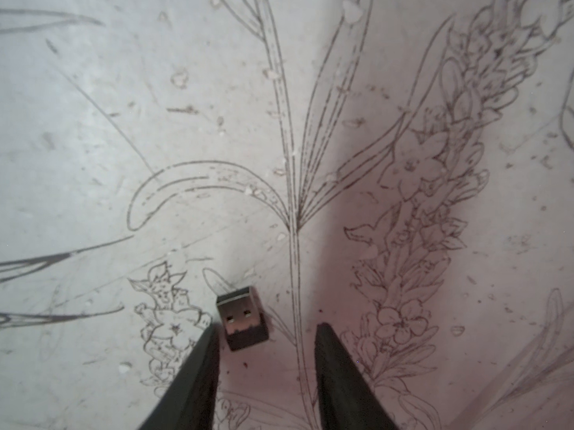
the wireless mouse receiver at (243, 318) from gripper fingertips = 1.3 centimeters
